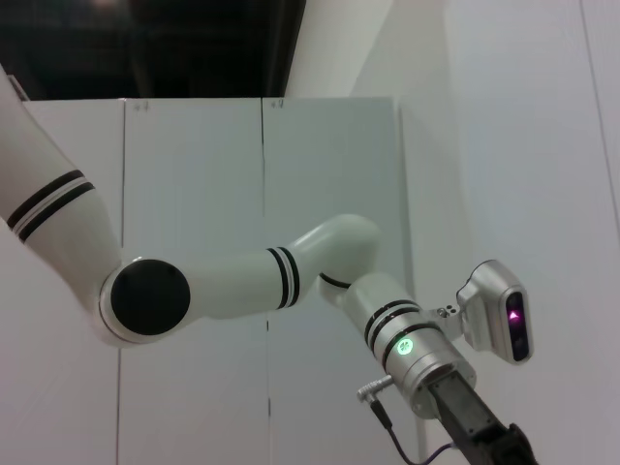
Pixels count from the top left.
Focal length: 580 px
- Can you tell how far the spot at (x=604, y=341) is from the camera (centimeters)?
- 69.8 cm
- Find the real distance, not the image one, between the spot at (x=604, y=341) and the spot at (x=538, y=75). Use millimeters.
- 391 mm
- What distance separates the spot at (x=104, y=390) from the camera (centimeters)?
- 138.9 cm
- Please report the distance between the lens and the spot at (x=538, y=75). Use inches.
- 33.7 in
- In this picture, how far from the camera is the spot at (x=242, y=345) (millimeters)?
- 1448 mm
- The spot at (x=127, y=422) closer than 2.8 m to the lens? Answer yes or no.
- Yes
